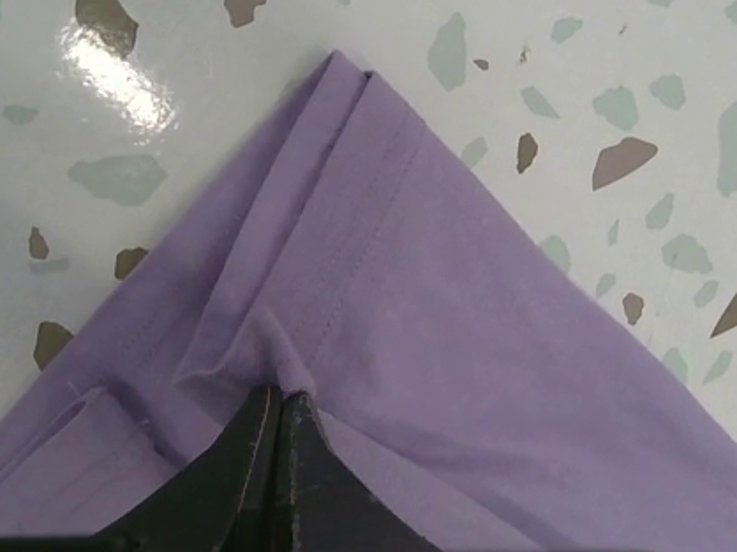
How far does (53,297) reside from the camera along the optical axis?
0.182 metres

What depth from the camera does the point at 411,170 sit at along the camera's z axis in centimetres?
21.0

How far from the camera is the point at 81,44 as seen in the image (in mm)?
179

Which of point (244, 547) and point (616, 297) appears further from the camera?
point (616, 297)

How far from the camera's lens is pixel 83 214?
0.183 metres

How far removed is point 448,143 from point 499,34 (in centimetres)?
3.8

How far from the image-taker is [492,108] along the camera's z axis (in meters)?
0.219

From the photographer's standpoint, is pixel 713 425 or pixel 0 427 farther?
pixel 713 425

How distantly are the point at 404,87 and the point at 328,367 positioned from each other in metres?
0.088

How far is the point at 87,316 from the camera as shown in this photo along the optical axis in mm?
186

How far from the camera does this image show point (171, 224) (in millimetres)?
191

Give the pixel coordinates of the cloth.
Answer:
[450, 323]

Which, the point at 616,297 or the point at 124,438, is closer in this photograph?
the point at 124,438

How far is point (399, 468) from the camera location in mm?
223

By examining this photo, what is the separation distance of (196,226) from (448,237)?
0.256 feet

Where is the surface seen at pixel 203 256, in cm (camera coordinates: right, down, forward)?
(-4.7, -0.6, 19.3)

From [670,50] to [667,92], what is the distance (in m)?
0.014

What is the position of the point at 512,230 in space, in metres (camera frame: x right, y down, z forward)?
(0.045, -0.015, 0.223)
